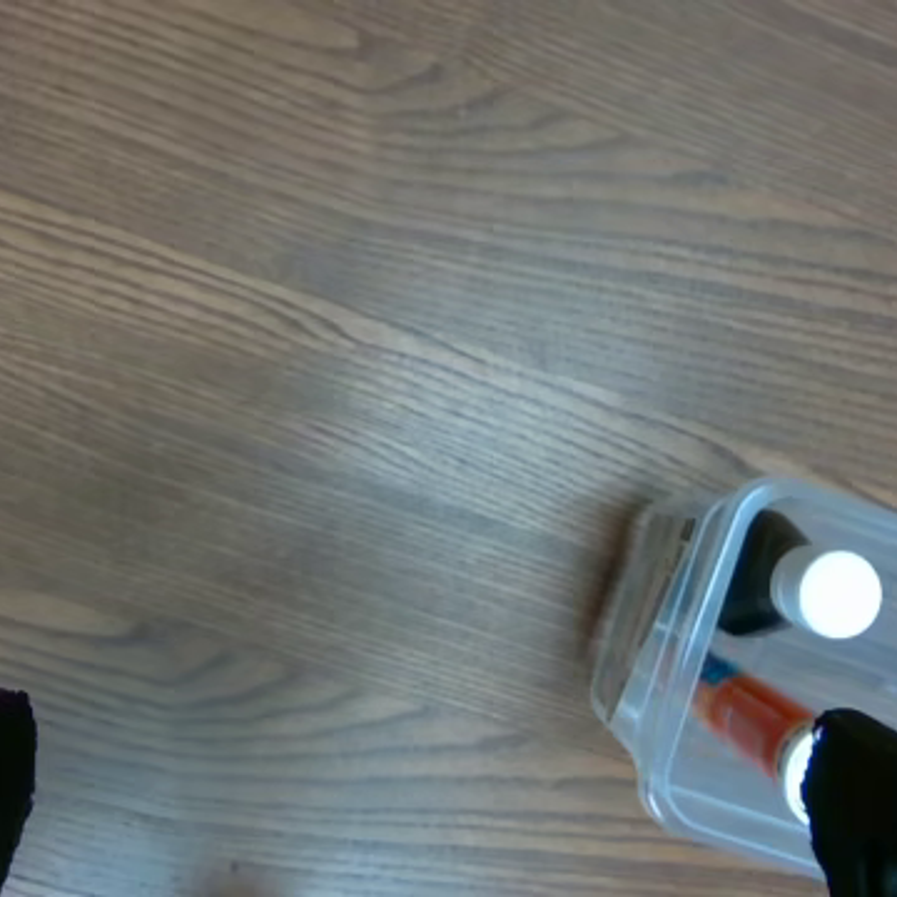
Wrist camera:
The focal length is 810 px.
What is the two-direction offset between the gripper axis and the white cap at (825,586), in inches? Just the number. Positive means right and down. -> (5.4, 3.4)
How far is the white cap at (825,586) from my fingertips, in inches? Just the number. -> 8.8
